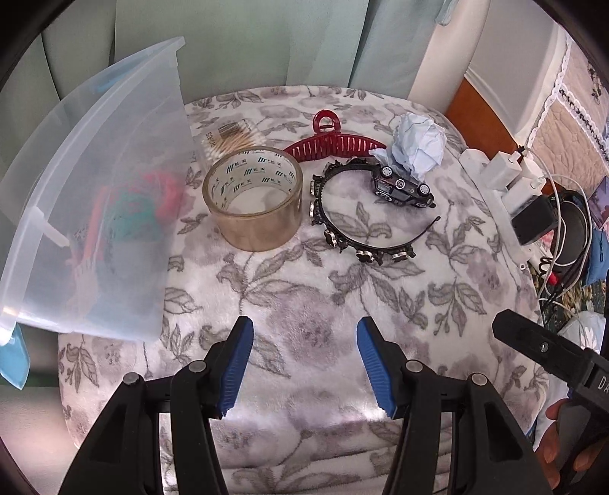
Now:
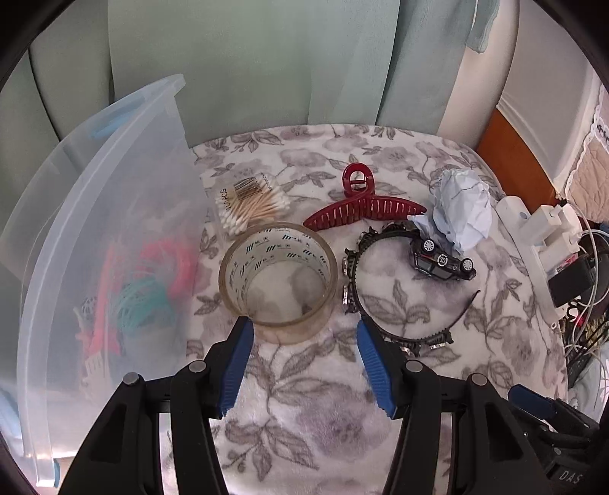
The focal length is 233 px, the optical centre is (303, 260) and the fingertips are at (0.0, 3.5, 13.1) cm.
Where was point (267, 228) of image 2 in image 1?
[245, 150]
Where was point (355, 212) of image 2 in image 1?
[322, 149]
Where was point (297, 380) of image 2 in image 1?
[268, 282]
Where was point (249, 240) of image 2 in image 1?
[230, 161]
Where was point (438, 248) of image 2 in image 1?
[396, 175]
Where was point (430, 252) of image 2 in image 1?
[388, 177]
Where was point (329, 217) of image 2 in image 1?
[300, 151]
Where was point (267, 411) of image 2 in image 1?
[239, 314]
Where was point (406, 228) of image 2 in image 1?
[369, 162]
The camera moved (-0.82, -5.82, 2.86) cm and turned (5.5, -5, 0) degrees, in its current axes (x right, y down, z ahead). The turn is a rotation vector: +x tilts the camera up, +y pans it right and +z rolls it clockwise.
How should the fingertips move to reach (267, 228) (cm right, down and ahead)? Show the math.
In image 1: (245, 150)
Lens distortion: too large to triangulate
Estimated depth: about 18.0 cm
Right of the camera = (x - centre x) * depth / focal length = (267 - 303) * 18.0 / 233 = -2.8 cm
Down from the camera = (y - centre y) * depth / focal length = (228 - 260) * 18.0 / 233 = -2.5 cm
From the fingertips = (right, down, depth) - fingertips = (-2.8, -2.5, 18.0) - (0.0, 3.5, 13.1) = (-2.8, -6.0, 4.9) cm
Would closing now pinch that exact spot? no
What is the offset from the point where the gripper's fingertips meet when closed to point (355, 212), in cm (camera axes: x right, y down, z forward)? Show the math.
In image 1: (322, 149)
Lens distortion: too large to triangulate
Estimated depth: about 22.8 cm
Right of the camera: about 5.3 cm
Down from the camera: about -4.9 cm
From the fingertips = (right, down, depth) - fingertips = (5.3, -4.9, 22.8) - (0.0, 3.5, 13.1) = (5.3, -8.4, 9.7) cm
Would closing now pinch that exact spot? no
